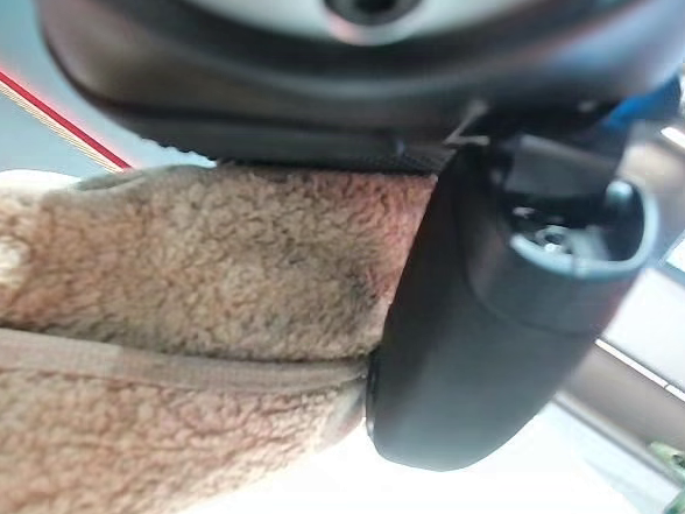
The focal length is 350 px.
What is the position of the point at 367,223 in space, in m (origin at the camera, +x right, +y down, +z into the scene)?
(0.006, -0.008, 0.082)

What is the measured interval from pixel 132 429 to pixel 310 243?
2.21 inches

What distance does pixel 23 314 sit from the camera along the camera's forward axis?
7.2 centimetres

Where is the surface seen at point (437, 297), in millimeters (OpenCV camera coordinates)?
(18, 8, 64)

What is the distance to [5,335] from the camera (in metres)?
0.071

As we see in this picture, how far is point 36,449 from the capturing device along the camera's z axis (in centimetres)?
7.4

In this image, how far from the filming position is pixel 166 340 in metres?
0.080

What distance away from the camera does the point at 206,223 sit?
2.98 inches

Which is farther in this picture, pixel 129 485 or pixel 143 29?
pixel 129 485

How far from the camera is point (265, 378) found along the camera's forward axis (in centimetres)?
8.3

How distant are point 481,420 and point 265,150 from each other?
69 mm

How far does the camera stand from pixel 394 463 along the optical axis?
87 millimetres

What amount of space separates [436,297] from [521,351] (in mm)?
17

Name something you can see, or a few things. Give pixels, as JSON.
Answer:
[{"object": "tan cloth", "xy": [150, 356]}]

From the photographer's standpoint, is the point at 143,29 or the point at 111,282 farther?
the point at 111,282

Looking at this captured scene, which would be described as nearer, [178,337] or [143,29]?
[143,29]

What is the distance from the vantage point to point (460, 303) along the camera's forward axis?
6.0 centimetres
